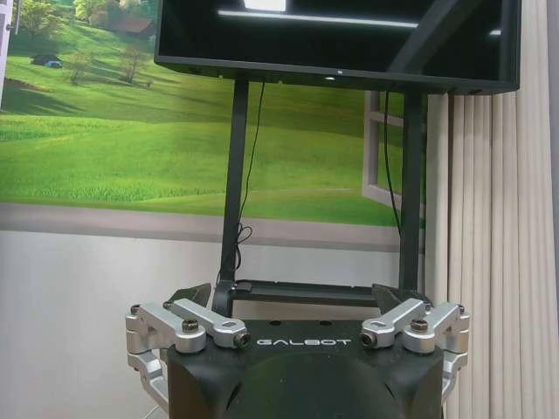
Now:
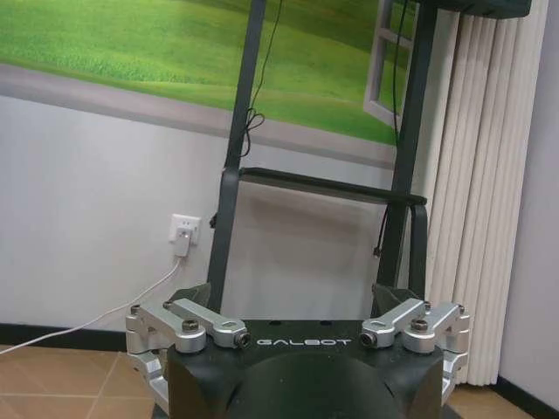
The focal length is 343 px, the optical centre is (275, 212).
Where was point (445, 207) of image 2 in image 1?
[462, 296]
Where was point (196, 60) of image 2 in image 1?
[190, 173]
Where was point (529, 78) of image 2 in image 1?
[541, 143]
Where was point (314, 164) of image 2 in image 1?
[316, 258]
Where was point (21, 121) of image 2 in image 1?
[39, 252]
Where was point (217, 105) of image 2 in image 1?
[213, 212]
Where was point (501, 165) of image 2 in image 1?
[523, 242]
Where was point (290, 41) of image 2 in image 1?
[279, 140]
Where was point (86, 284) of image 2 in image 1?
[101, 400]
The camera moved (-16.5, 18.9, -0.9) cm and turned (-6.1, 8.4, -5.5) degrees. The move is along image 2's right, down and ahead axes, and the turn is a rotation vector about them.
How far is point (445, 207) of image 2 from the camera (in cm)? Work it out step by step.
In image 1: (462, 296)
Lens distortion: small
Corrected for the turn = (462, 296) rotated by (6.1, -8.4, 5.5) degrees = (392, 268)
Disparity in y = 268 − 207 = 61 px
Pixels from centre = 268 − 212 = 56 px
Depth = (focal length × move down − pixels from centre × move ahead) / disparity = (343 × 18.9 − 56 × (-0.9)) / 61 = (6482.7 − (-50.4)) / 61 = 6533.1 / 61 = 107.1 cm
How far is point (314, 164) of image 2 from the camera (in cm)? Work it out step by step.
In image 1: (316, 258)
Lens distortion: small
Corrected for the turn = (316, 258) rotated by (6.1, -8.4, 5.5) degrees = (263, 222)
Disparity in y = 222 − 164 = 58 px
Pixels from centre = 222 − 212 = 10 px
Depth = (focal length × move down − pixels from centre × move ahead) / disparity = (343 × 18.9 − 10 × (-0.9)) / 58 = (6482.7 − (-9)) / 58 = 6491.7 / 58 = 111.9 cm
